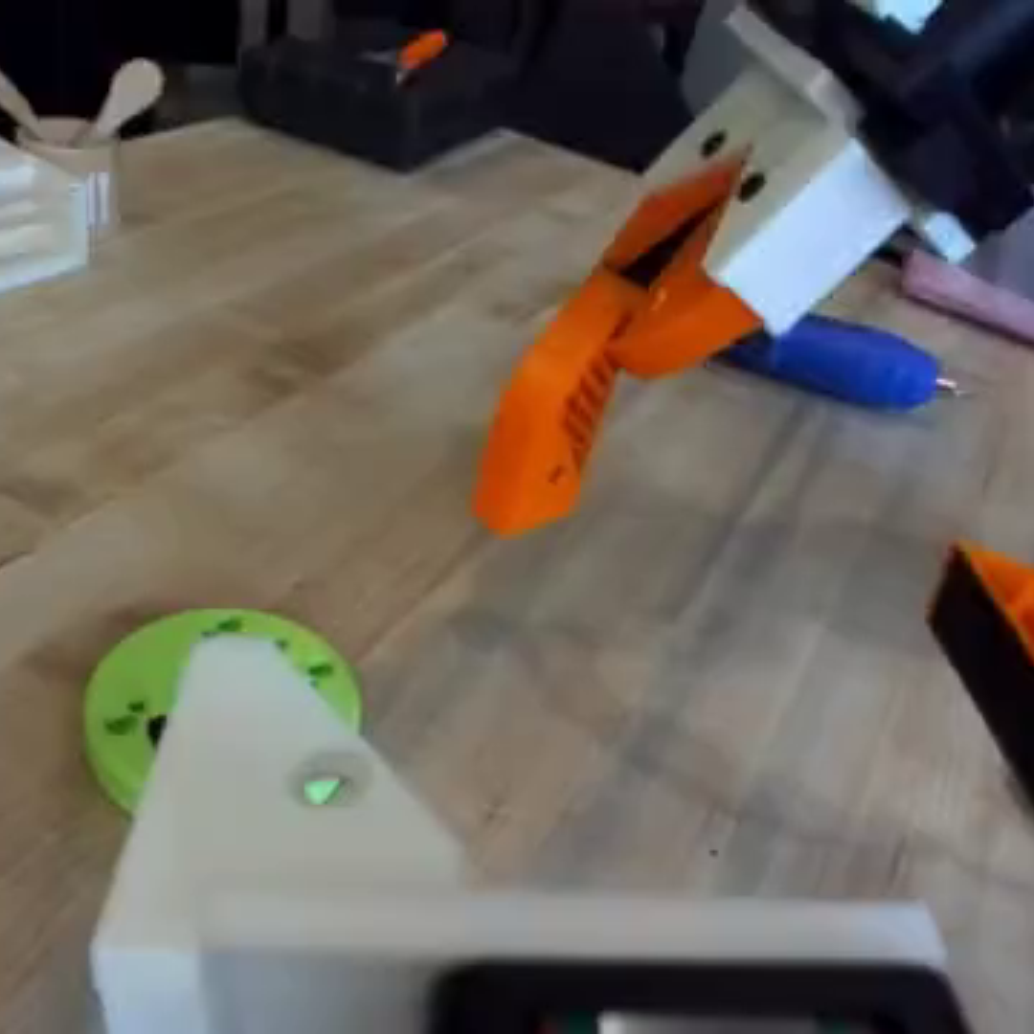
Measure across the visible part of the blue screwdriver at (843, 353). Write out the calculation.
Physical size ≈ 4.6 cm
Opposite edges: (833, 395), (851, 322)
Size in pixels = sqrt((851 - 833)^2 + (395 - 322)^2) = 75 px
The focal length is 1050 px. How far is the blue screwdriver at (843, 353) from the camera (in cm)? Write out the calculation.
Distance = focal length * physical size / size in pixels = 1050 * 4.6 / 75 = 64.4 cm
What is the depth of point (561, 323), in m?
0.361
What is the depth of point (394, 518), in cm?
49.0
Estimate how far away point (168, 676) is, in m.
0.361
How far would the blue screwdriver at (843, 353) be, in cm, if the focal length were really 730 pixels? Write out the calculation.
Distance = focal length * physical size / size in pixels = 730 * 4.6 / 75 = 44.8 cm
